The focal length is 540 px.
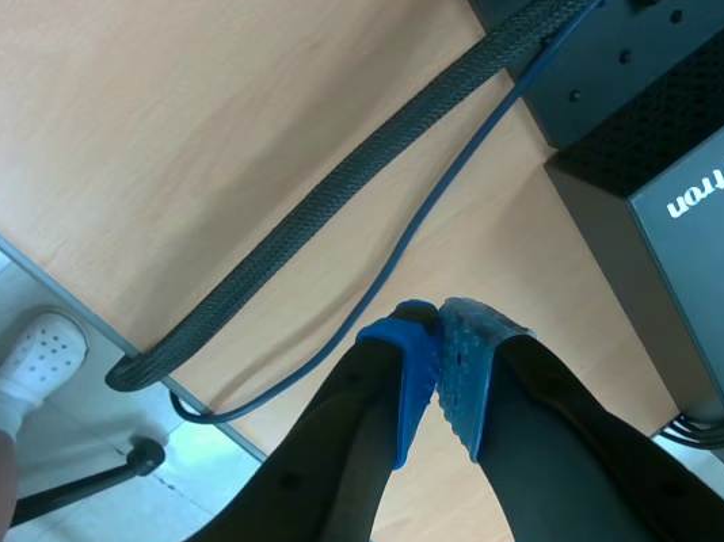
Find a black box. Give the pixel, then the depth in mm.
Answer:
(711,171), 211 mm

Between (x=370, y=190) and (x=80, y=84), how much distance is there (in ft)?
0.45

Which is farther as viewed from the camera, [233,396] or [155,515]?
[155,515]

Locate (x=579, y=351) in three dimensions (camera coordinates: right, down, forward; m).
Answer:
(0.138, 0.051, 0.329)

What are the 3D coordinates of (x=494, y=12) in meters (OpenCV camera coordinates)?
(0.060, -0.118, 0.246)

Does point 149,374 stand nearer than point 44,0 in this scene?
No

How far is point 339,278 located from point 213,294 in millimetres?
66

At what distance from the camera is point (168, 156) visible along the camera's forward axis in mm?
254

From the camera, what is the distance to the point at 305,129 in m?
0.26

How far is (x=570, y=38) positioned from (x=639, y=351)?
201 mm

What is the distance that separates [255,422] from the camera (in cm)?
31.3

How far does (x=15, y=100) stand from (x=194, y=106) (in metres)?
0.07

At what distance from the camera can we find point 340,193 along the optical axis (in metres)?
0.25

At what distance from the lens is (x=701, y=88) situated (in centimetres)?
23.4

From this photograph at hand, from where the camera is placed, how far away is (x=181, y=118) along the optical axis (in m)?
0.25

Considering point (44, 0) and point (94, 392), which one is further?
point (94, 392)

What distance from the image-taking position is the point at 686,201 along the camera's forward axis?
214 mm

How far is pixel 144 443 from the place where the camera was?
1.07 metres
